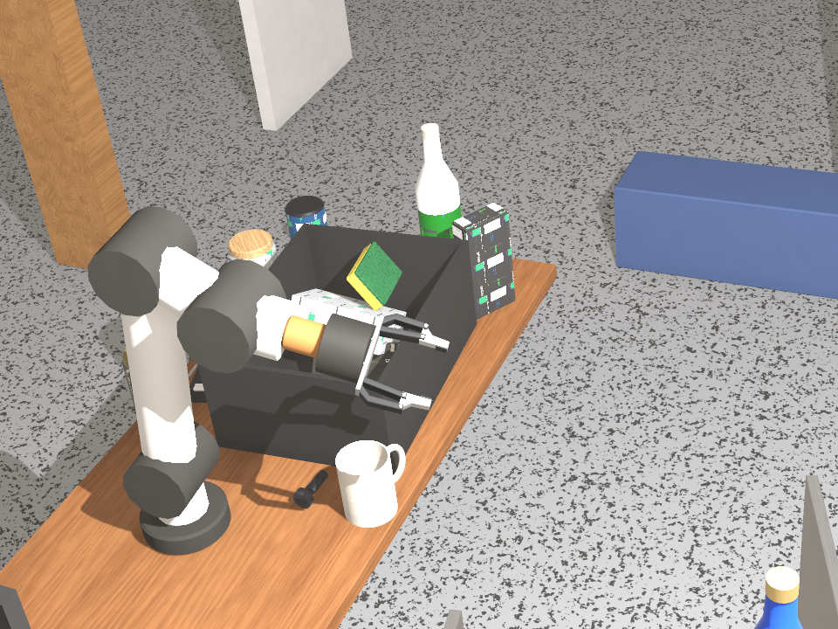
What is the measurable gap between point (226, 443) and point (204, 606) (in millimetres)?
337

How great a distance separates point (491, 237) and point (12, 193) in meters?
2.411

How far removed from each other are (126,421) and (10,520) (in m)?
0.374

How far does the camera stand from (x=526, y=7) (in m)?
5.080

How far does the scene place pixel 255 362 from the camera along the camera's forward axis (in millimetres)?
2294

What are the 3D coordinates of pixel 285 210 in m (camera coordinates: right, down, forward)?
(-0.245, -0.192, 2.598)

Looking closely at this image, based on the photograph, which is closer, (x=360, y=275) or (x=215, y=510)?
(x=215, y=510)

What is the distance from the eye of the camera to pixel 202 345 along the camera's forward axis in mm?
1727

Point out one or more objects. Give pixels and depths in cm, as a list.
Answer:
- sponge (374, 276): 226.7 cm
- mug (368, 481): 198.9 cm

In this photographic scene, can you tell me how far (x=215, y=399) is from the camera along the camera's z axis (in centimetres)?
216.6

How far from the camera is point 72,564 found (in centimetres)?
204.1

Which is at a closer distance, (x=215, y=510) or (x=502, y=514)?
(x=215, y=510)

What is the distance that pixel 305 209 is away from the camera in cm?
258.9

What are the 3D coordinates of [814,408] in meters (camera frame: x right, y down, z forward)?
(0.873, 0.207, 3.108)

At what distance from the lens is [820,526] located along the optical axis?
165.7cm

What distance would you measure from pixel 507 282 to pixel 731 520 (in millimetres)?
790

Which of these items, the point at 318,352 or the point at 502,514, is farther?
the point at 502,514

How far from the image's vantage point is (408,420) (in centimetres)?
215.4
